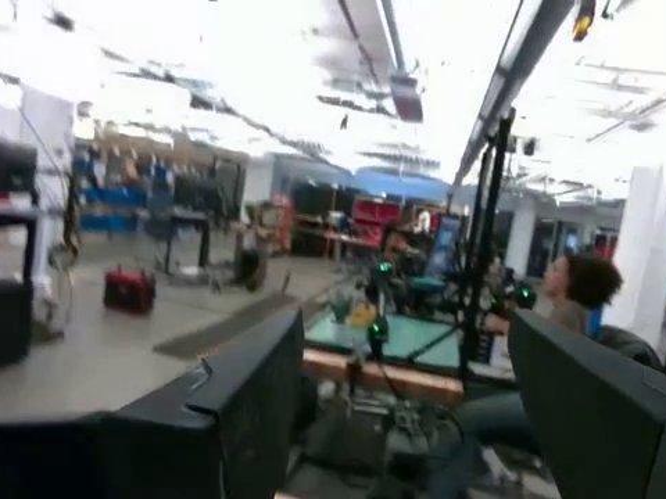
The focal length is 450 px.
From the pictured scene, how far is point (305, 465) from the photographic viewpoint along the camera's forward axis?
6.587 feet

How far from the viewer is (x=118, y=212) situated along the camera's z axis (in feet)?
19.027

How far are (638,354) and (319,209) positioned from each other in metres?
4.507

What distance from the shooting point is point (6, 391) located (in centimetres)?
282.2

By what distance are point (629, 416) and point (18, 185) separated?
14.899 ft

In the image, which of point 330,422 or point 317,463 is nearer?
point 317,463

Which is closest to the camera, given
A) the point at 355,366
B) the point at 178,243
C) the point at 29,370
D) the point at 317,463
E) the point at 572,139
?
the point at 355,366

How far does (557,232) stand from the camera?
5109 millimetres

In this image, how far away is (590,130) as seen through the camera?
4.825m

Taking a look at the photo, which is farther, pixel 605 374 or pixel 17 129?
pixel 17 129

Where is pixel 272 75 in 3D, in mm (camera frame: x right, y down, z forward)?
(-680, -2008, 5276)

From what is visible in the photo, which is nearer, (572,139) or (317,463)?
(317,463)

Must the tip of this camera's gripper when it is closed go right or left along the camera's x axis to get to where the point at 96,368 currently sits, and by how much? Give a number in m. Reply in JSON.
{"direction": "left", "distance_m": 1.644}

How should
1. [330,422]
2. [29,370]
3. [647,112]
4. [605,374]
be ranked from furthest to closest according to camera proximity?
[647,112], [29,370], [330,422], [605,374]

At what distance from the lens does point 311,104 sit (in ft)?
18.409

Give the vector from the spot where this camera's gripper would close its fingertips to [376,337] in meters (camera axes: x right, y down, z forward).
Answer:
(0.171, 0.359, 1.815)

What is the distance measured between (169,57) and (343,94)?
194.9 cm

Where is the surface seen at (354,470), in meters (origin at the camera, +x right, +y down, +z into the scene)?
(0.099, 0.982, 1.978)

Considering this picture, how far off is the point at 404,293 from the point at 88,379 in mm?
2141

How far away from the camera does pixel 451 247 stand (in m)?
3.141

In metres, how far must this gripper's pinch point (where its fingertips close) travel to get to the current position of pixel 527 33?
2.338

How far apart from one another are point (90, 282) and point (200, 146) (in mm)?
2028

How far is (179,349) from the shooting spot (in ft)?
12.110

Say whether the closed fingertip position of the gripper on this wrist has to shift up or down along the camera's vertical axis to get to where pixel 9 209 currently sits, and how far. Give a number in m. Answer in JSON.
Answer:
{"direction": "up", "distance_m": 0.323}

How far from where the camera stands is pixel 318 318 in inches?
88.32

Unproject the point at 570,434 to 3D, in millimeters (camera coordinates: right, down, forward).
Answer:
(42, 33, 75)

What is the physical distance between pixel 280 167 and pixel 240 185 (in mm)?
557
